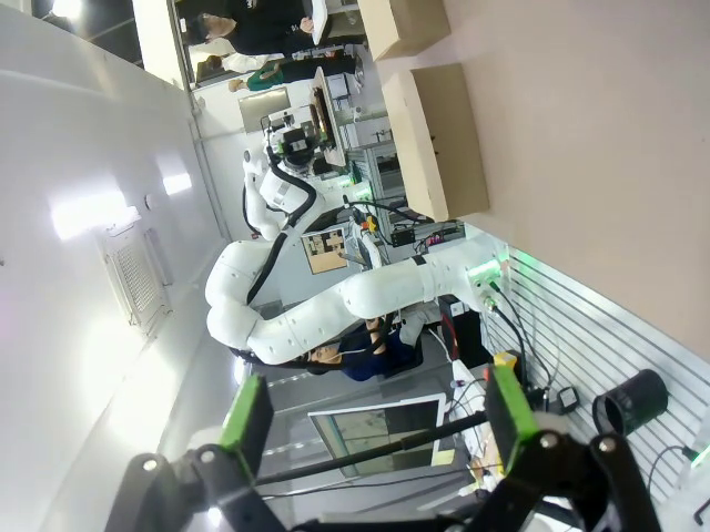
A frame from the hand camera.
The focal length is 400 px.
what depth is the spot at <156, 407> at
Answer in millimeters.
2427 mm
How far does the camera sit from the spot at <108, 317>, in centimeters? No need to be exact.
214 cm
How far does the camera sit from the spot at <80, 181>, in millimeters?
2077 mm
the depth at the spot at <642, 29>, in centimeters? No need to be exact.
21 cm
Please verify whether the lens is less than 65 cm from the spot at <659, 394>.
yes
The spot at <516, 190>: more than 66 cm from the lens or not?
no
